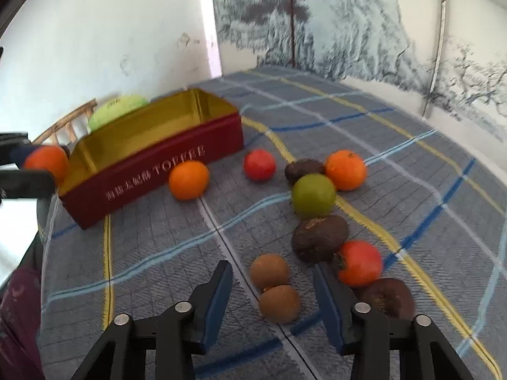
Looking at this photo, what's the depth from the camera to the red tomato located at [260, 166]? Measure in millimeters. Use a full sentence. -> The red tomato located at [260, 166] is at a depth of 199 mm.
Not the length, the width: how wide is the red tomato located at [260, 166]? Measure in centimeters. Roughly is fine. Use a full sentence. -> The true width of the red tomato located at [260, 166] is 3 cm.
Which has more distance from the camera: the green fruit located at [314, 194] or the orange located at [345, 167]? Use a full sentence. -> Between the orange located at [345, 167] and the green fruit located at [314, 194], the object deeper in the scene is the orange.
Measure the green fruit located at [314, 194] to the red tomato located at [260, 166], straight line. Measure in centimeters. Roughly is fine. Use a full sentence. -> From the green fruit located at [314, 194] to the red tomato located at [260, 166] it is 7 cm.
